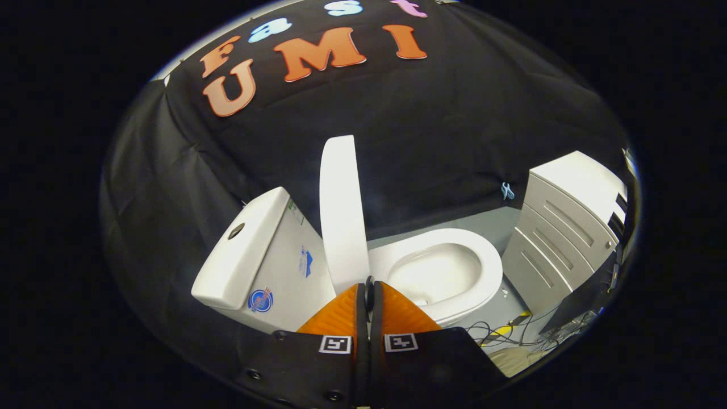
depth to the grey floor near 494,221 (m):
1.062
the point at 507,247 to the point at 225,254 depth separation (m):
0.378
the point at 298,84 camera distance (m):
0.590
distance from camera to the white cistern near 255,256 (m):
0.254
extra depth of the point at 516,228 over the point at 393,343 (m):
0.480
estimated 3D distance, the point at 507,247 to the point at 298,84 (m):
1.225
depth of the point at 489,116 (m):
0.741
